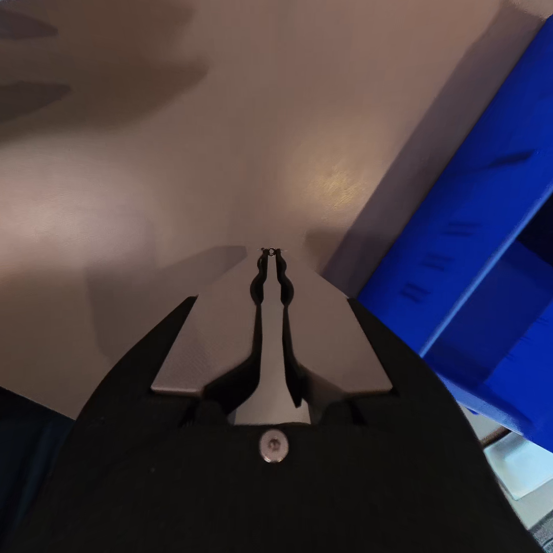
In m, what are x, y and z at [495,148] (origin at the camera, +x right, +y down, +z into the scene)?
(0.140, -0.082, 0.162)

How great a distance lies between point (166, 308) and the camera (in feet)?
0.69

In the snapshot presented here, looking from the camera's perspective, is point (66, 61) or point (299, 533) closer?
point (299, 533)

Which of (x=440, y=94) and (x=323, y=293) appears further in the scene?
(x=440, y=94)

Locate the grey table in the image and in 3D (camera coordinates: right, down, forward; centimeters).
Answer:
[201,139], at (-5.6, -10.0, 18.0)

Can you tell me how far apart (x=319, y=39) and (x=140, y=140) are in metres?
0.14

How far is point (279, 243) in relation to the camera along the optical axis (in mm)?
208

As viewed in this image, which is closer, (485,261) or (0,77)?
(485,261)

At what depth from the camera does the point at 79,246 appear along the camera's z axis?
0.617ft

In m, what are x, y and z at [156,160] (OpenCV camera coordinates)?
(-0.089, -0.085, 0.180)

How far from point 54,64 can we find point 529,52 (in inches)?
12.99

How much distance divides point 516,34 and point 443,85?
0.06m

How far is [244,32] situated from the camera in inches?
6.56

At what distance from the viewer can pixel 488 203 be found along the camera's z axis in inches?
5.59

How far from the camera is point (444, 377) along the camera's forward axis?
20.5 cm

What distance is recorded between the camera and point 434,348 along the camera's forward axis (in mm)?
254

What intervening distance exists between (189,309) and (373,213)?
0.18 metres

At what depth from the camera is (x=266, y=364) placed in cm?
23.7
